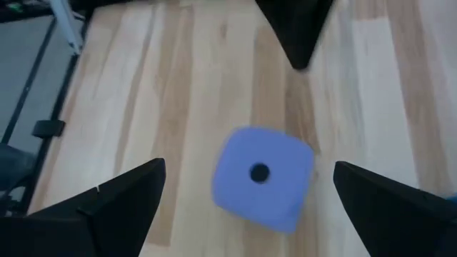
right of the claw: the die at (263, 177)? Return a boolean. True
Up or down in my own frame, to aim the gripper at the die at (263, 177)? Down
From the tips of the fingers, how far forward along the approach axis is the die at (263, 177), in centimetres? Roughly 6.9 cm
